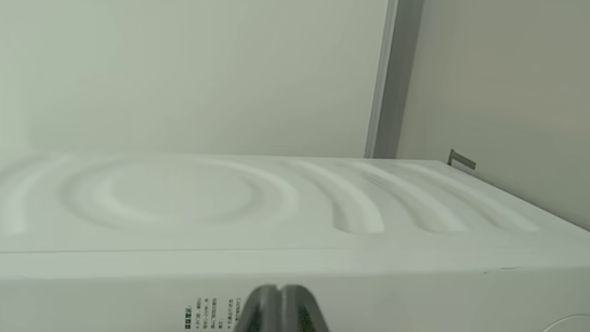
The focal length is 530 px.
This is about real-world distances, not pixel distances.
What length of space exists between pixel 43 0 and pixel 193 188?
46.6 centimetres

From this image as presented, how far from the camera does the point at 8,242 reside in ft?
1.488

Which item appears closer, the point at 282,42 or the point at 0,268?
the point at 0,268

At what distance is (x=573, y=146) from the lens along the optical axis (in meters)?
0.680

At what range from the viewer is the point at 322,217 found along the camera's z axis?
0.561m

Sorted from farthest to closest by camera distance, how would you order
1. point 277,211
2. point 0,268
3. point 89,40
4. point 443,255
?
point 89,40
point 277,211
point 443,255
point 0,268

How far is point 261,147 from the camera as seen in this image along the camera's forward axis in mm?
1023

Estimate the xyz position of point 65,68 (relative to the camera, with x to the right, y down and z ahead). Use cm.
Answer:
(-38.2, -16.0, 91.5)

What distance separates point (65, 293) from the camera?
40.6cm

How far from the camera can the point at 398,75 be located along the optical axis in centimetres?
104.4

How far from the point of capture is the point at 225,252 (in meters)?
0.460

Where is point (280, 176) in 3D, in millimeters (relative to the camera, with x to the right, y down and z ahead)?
(-19, 15, 696)

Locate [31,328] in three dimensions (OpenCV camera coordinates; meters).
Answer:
(-0.217, 0.129, 0.404)

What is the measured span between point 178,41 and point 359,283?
648mm

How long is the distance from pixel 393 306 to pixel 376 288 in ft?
0.079

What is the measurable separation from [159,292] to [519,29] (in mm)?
649

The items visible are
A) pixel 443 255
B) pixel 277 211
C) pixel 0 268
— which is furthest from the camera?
pixel 277 211

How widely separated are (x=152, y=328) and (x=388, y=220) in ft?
0.884

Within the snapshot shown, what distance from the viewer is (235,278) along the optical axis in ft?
1.386

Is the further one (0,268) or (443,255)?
(443,255)

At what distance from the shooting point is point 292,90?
3.313ft

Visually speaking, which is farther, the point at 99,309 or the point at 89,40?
the point at 89,40

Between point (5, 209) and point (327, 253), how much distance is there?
1.103 feet
